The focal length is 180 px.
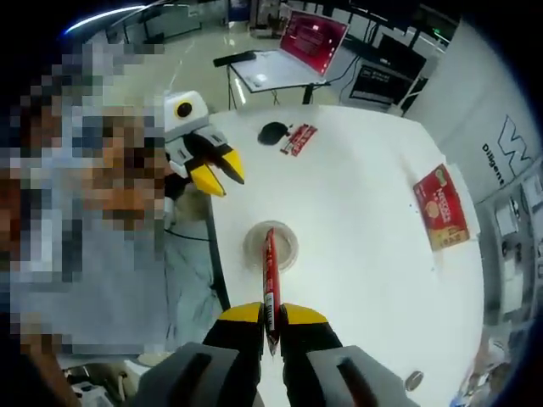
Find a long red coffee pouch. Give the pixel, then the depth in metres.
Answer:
[271, 280], 0.132 metres

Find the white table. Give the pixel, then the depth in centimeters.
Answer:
(365,254), 39.8 centimeters

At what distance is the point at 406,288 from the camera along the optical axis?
0.373 meters

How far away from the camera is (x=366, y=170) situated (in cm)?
48.7

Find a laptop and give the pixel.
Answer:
(312,38)

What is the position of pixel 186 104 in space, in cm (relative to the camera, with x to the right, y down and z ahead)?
(-11.9, -15.9, 18.8)

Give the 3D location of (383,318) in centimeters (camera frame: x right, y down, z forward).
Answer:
(28.5, 25.2, 34.5)

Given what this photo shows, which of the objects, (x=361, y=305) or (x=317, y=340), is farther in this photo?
(x=361, y=305)

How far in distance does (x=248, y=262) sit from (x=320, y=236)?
0.174m

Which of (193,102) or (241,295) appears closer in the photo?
(193,102)

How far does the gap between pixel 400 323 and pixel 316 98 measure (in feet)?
6.855

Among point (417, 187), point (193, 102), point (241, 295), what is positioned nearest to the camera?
point (193, 102)

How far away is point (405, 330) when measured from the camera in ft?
1.087

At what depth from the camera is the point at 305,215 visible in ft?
1.374

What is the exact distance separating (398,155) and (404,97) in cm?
208.1

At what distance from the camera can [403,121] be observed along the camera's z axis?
25.63 inches

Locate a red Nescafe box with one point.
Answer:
[441,208]

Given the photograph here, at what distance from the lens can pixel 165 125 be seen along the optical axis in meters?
0.191

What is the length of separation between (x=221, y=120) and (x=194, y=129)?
1.121ft

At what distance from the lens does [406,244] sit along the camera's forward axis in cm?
41.7

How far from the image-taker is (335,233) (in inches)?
16.15

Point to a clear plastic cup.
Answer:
(287, 248)
